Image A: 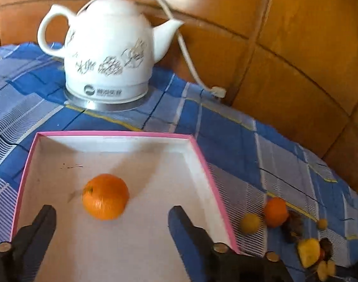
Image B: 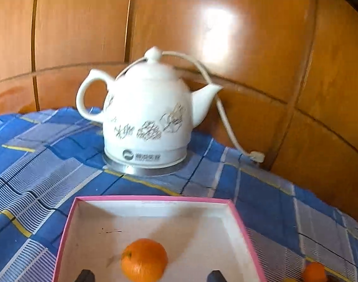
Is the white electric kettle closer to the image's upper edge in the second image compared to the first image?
No

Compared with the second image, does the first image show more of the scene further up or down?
Down

